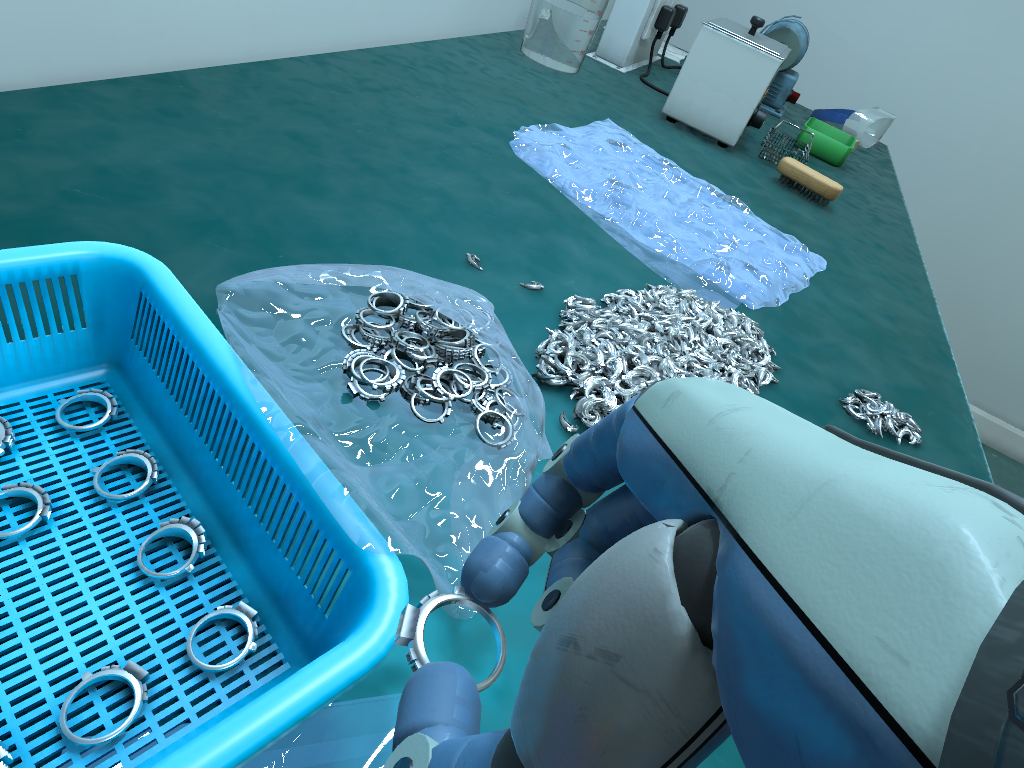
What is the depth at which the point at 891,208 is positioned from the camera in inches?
40.86

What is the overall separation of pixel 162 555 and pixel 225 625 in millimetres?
38

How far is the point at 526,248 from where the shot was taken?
51.1 cm

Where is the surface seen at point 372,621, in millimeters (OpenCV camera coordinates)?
(-41, 69, 182)

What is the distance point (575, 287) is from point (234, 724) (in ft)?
1.282

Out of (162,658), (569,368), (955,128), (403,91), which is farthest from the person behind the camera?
(955,128)

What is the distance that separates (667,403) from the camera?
0.105 metres

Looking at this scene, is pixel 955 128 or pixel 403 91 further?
pixel 955 128

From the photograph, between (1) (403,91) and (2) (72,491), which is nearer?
(2) (72,491)

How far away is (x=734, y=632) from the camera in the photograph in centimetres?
6.3

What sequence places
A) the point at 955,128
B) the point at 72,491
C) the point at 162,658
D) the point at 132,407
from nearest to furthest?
the point at 162,658 → the point at 72,491 → the point at 132,407 → the point at 955,128

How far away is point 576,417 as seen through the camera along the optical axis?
0.369m

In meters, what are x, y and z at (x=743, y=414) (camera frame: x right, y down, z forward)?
(0.034, 0.004, 0.091)

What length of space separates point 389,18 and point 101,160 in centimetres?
54.7

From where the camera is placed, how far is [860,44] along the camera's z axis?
1800 millimetres

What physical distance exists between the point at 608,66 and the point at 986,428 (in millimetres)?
1932

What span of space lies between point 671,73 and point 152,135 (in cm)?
113.2

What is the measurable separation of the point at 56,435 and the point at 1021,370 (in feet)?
8.452

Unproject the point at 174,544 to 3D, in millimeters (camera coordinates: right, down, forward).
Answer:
(-127, 61, 236)

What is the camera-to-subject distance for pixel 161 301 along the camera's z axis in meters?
0.256

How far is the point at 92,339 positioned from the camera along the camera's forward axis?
0.908ft

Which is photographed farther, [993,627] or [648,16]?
[648,16]

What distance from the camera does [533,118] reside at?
77.2 cm
